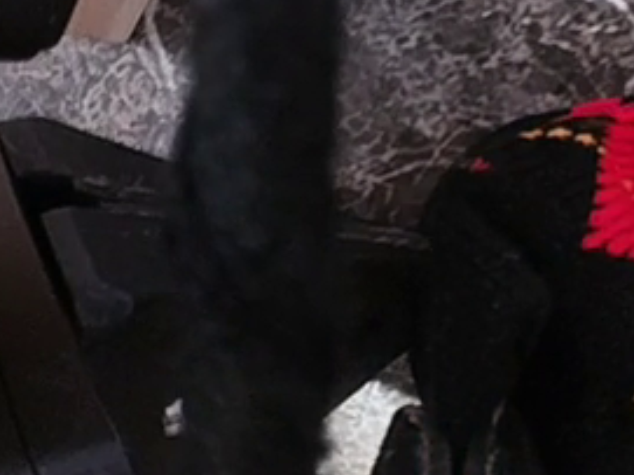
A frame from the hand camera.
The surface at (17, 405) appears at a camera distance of 7.1 centimeters.
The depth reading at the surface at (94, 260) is 8.7 centimeters.
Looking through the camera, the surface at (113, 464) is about 6.9 centimeters away.
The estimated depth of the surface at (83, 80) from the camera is 20.8 centimeters.
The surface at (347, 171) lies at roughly 17.2 centimeters from the camera.
